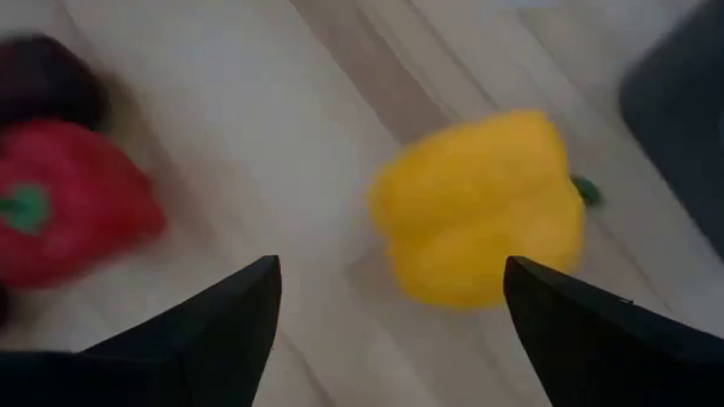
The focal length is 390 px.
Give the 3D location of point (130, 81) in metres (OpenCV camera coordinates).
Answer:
(-0.141, -0.074, 0.235)

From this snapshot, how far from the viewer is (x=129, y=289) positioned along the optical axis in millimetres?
231

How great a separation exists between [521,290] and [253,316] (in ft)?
0.21

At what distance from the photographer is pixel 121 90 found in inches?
9.29

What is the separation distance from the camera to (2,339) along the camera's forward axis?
0.24 metres

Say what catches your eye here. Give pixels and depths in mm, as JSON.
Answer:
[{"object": "yellow pepper", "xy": [477, 209], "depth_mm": 146}]

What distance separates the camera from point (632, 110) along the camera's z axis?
17.9cm

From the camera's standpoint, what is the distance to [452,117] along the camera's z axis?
0.20 meters

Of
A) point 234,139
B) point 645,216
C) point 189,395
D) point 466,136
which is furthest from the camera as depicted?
point 234,139

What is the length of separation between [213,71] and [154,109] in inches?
1.70

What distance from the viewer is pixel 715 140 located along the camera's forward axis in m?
0.14

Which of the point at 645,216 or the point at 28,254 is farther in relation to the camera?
the point at 645,216

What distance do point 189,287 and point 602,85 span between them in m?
0.25

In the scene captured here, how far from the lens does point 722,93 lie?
0.13 metres

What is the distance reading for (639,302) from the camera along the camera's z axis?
0.19 meters

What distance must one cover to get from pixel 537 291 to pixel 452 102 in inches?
5.40

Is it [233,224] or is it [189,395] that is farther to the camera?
[233,224]

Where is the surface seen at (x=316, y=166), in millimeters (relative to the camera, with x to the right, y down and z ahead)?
(-25, -20, 216)
